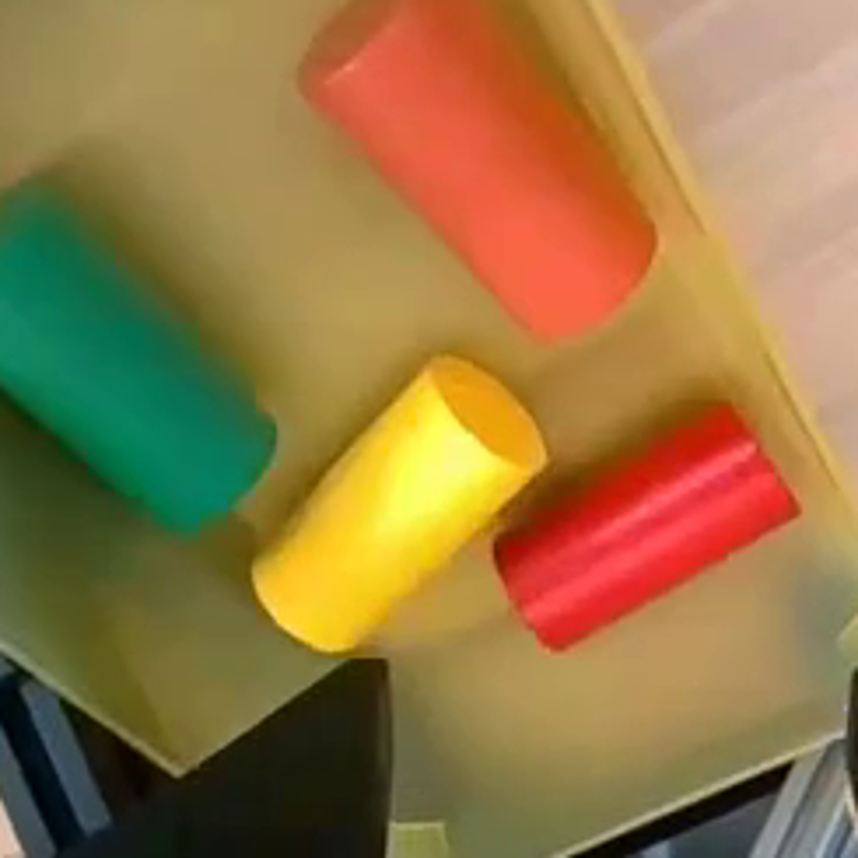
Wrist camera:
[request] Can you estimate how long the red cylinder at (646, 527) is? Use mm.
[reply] approx. 60 millimetres
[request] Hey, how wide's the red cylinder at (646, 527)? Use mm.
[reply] approx. 28 millimetres
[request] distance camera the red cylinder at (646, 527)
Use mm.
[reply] approx. 232 millimetres
